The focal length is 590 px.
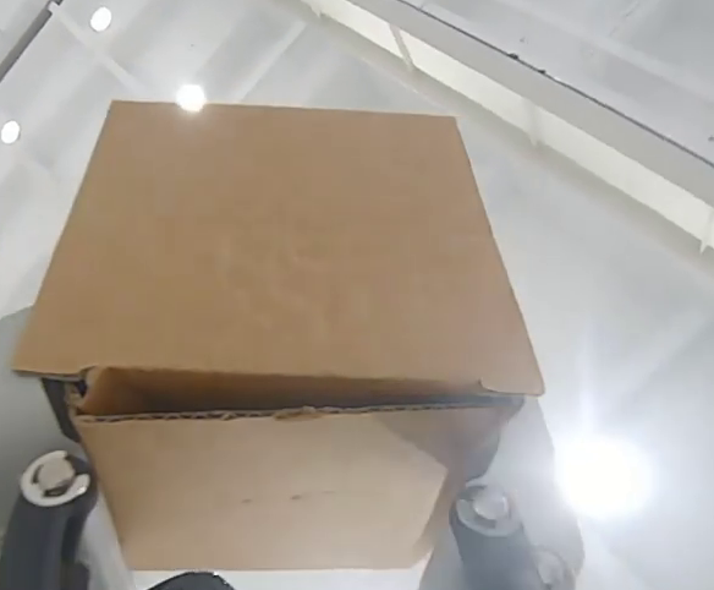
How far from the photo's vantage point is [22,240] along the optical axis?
23.923 feet

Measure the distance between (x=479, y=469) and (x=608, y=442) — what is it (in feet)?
19.961

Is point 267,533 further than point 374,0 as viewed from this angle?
No

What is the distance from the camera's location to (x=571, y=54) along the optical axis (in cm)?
584.4

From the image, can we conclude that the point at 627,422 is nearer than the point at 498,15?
Yes

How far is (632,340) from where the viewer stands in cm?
553.0

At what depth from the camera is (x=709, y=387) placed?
537.6cm

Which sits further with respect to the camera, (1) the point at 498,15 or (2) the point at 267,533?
(1) the point at 498,15

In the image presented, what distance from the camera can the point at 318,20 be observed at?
23.451ft

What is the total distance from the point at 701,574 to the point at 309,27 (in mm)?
6950

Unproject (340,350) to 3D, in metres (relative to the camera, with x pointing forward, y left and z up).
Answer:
(0.094, 0.003, -0.009)

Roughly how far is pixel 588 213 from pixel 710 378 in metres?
1.778

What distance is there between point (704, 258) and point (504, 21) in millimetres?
2947

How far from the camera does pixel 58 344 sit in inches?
3.40

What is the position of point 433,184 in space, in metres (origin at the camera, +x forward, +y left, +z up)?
(0.125, -0.015, 0.022)

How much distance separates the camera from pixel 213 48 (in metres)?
7.750

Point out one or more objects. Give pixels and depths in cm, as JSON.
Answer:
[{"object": "carton", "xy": [269, 258], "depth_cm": 10.5}]

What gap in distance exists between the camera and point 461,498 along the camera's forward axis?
8.9 cm
